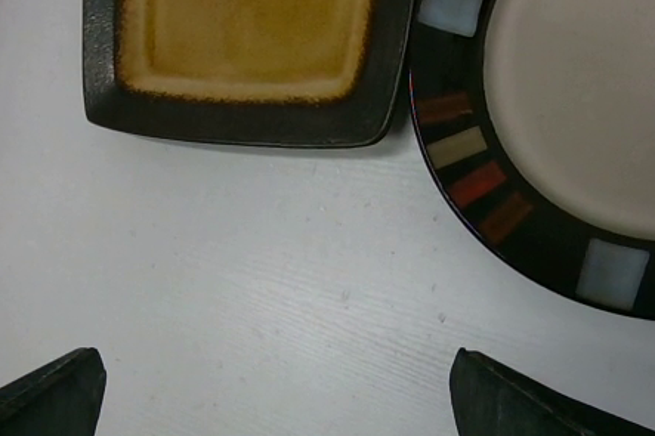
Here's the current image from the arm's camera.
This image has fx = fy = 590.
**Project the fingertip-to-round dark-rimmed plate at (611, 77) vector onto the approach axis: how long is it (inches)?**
5.8

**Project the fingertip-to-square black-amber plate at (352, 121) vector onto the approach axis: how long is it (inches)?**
6.4

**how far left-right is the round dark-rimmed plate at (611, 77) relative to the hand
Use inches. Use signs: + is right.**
5.7

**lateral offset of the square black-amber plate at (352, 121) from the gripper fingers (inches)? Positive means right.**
1.5

